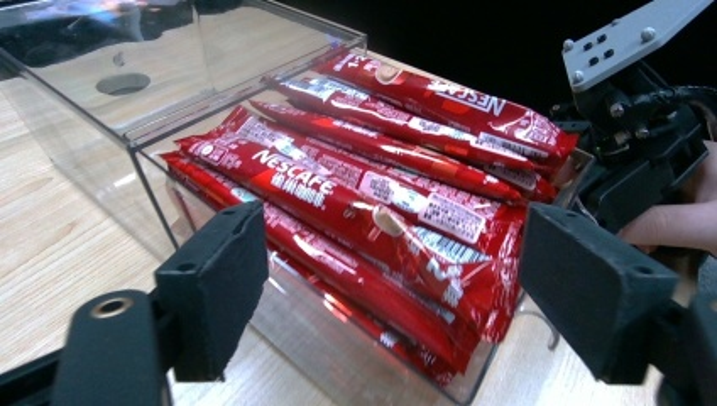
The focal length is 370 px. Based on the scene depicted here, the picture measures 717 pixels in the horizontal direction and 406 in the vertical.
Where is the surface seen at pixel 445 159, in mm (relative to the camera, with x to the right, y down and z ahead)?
(37, -19, 157)

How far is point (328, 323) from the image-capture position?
133mm

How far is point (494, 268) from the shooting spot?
0.124 metres

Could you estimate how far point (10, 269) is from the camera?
0.221m

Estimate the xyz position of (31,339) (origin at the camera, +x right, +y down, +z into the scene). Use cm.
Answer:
(-17.4, 7.2, 19.4)

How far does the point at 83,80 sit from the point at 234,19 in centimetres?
11.9

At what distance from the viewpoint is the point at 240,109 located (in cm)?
18.5

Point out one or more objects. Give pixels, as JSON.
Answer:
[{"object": "packets", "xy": [374, 193]}]

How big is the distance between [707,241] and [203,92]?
1.307 ft

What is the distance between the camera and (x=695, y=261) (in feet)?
0.855

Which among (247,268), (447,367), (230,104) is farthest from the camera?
(230,104)

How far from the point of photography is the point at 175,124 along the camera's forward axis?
0.154 metres

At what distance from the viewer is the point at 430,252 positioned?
116mm

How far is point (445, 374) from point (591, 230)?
2.34 inches

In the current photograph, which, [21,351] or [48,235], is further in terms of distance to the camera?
[48,235]

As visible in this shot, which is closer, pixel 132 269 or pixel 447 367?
pixel 447 367

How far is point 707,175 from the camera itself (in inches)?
7.98

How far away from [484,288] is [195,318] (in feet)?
0.270
